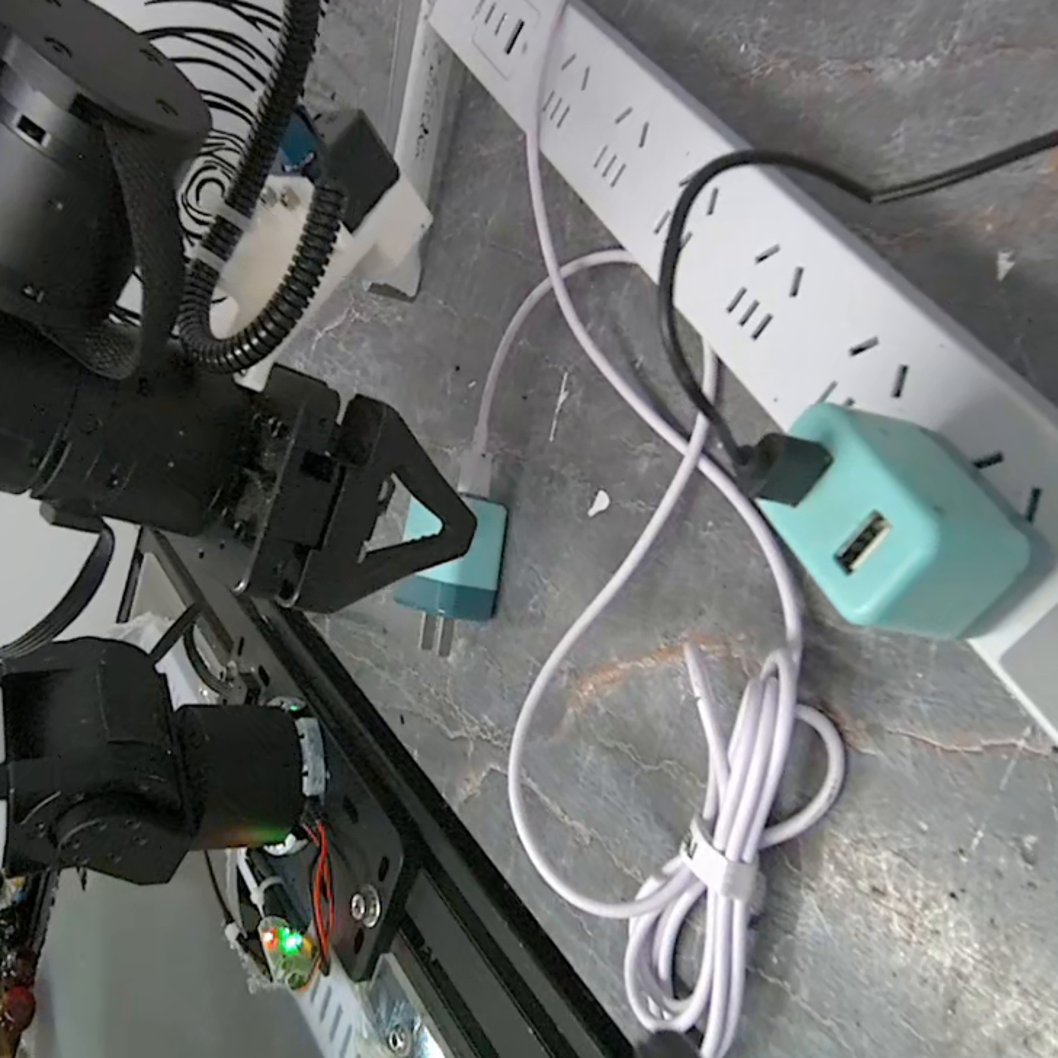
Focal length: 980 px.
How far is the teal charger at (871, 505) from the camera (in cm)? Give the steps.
Real size ~ 5.7 cm
Endpoints: (793, 425), (985, 621)
Size in pixels = sqrt((985 - 793)**2 + (621 - 425)**2) = 274 px
Distance from the camera = focal length * real size / size in pixels = 980 * 5.7 / 274 = 20.4 cm
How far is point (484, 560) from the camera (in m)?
0.406
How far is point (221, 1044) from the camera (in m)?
0.515
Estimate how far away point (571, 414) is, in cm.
40.0
